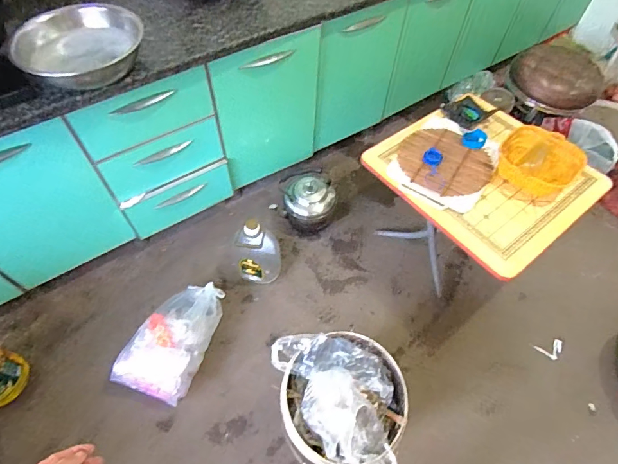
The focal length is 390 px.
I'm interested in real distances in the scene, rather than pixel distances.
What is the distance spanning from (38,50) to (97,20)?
0.563ft

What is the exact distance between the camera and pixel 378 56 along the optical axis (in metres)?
1.615

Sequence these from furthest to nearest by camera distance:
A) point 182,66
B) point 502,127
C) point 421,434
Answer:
point 502,127 → point 421,434 → point 182,66

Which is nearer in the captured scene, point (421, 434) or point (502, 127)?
point (421, 434)

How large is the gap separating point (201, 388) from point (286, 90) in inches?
43.22

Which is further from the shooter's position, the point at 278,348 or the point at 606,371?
the point at 606,371

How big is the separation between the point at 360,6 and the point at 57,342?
5.309 ft

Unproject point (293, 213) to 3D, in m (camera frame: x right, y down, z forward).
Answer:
(-0.061, -0.074, 1.573)

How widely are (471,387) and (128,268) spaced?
1340 mm

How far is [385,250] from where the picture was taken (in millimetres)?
1585

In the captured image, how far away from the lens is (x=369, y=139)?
198.3 cm

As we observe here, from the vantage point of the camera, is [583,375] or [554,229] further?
[583,375]

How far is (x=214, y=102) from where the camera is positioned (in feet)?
4.160

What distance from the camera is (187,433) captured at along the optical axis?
1.219 metres

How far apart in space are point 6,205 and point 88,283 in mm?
436

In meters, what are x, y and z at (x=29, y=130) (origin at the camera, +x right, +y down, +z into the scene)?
(-0.719, -0.260, 0.996)

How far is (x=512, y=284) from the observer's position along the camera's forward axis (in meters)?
1.496

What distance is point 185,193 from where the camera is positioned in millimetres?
1481

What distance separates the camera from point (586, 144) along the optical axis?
5.483 feet

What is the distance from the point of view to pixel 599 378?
134.2 centimetres

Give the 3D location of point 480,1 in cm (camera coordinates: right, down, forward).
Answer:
(78.3, -105.3, 177.2)

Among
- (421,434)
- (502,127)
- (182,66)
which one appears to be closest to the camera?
(182,66)

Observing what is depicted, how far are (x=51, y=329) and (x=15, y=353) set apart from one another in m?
0.129
